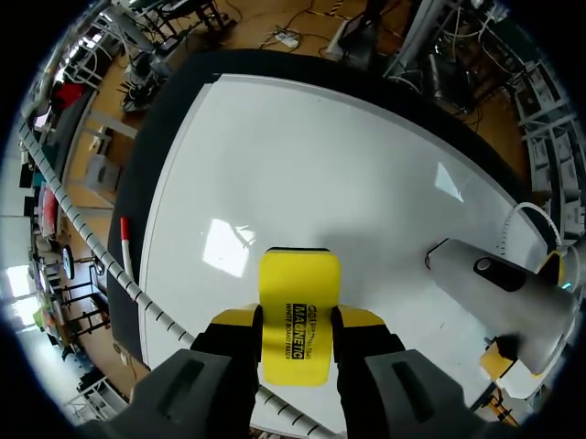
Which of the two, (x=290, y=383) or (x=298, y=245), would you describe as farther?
(x=298, y=245)

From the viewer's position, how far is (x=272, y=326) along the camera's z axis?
98mm

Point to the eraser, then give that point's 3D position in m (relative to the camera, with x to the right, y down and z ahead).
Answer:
[298, 324], at (0.001, 0.056, 0.097)

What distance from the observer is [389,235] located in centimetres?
19.8

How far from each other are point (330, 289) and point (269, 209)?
130 mm

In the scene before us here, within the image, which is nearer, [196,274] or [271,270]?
[271,270]

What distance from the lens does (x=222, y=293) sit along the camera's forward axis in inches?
8.36

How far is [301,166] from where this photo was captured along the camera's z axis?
0.673 ft

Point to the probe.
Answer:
[498, 293]

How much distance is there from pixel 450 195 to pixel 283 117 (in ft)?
0.771

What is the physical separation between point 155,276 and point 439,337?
0.433 metres

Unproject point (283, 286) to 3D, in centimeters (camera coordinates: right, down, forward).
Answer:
(-0.8, 3.3, 9.9)

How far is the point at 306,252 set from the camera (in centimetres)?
10.1

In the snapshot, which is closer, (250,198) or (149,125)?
(250,198)

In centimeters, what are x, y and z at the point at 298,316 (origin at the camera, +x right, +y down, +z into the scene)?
(0.0, 5.1, 9.8)

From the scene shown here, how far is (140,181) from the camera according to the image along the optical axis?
230 millimetres

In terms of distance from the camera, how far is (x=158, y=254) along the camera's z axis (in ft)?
0.722

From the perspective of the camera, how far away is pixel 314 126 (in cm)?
20.4

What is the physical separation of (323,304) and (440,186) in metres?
0.212
